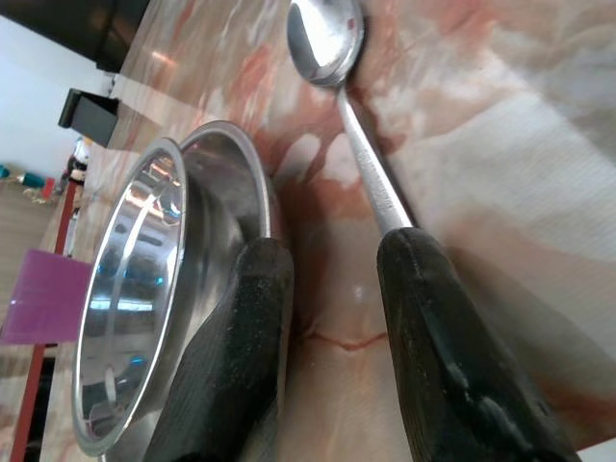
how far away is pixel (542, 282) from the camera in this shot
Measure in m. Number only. 0.090
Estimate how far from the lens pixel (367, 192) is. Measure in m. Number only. 0.142
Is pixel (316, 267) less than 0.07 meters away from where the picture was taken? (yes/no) no
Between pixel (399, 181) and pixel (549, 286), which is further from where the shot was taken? pixel (399, 181)
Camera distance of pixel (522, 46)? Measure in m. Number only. 0.111
